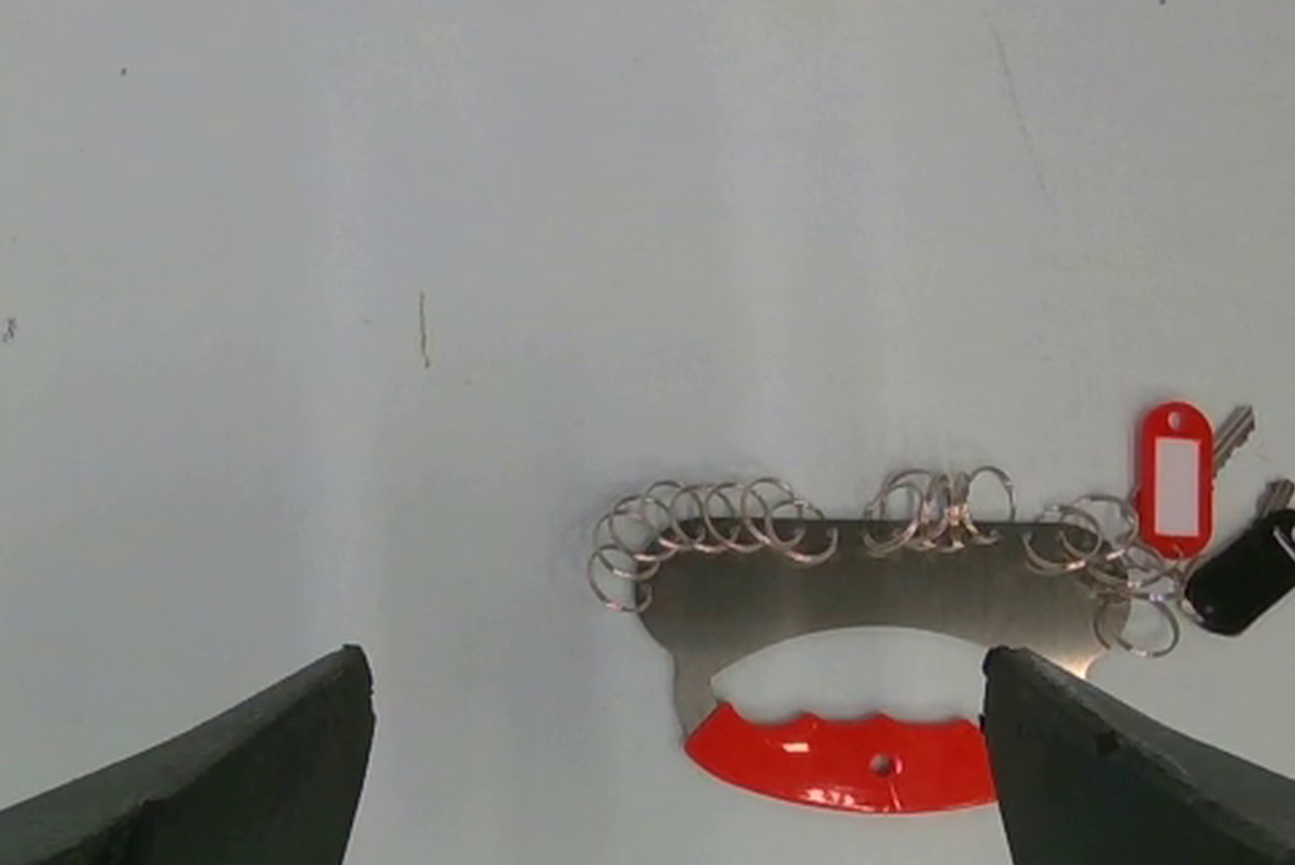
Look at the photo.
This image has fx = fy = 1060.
If this photo were placed immediately to the left of another photo, would the red tag located at (1175, 440) be closer to the join than to this photo's outer edge? Yes
The black tag located at (1272, 559) gets reached by a sideways scan starting at the image centre if the scan goes which way, left or right? Right
